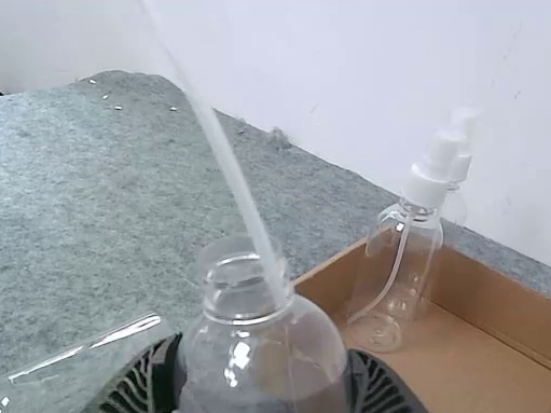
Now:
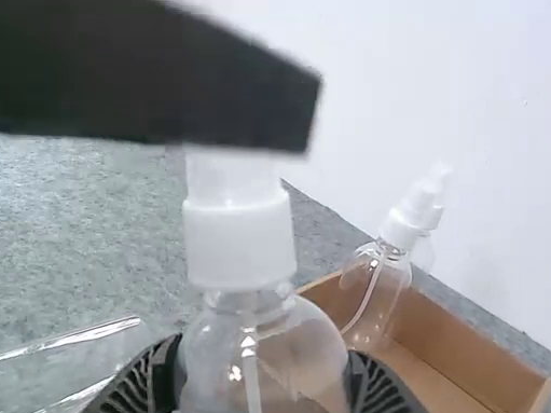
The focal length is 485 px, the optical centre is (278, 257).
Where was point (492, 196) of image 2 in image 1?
[525, 134]
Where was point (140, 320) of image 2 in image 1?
[160, 317]
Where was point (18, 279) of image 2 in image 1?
[38, 288]
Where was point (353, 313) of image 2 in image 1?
[384, 280]
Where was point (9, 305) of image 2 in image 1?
[31, 316]
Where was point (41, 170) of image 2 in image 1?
[50, 173]
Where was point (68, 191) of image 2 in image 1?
[79, 190]
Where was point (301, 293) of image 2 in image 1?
[325, 268]
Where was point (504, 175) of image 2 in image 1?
[536, 109]
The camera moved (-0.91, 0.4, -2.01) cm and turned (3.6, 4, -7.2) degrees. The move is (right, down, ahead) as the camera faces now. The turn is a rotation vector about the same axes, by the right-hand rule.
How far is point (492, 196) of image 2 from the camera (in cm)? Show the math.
In image 1: (525, 134)
Lens distortion: small
With the camera's turn undone = (525, 134) rotated by (-3.6, -4, 7.2) degrees = (492, 198)
Parallax in y = 198 - 196 = 2 px, too small to triangulate
Depth ~ 45.0 cm
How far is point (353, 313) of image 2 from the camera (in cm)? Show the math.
In image 1: (384, 280)
Lens distortion: small
With the camera's turn undone = (384, 280) rotated by (-3.6, -4, 7.2) degrees = (344, 321)
Parallax in x = 344 - 353 = -9 px, too small to triangulate
Depth ~ 34.0 cm
